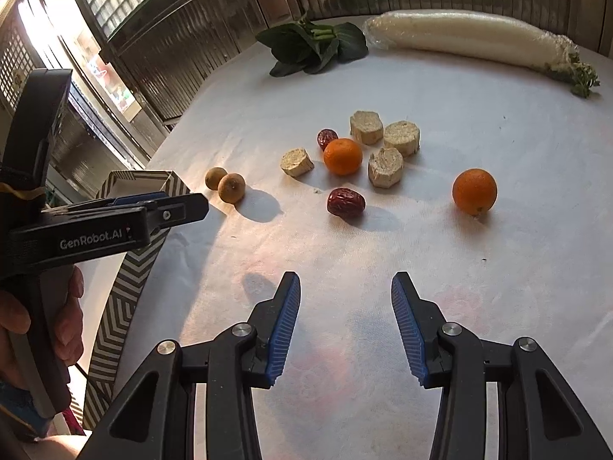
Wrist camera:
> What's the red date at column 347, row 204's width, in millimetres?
The red date at column 347, row 204: about 28 mm.
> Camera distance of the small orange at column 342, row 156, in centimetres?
That's 20.5 cm.
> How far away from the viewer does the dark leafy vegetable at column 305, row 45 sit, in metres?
The camera is 0.345 m from the dark leafy vegetable at column 305, row 45.
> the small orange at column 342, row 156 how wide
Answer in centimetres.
3.2 cm, roughly.
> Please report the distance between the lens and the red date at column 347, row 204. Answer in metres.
Close to 0.188 m.
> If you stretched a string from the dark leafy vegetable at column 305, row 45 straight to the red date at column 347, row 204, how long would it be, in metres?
0.306 m
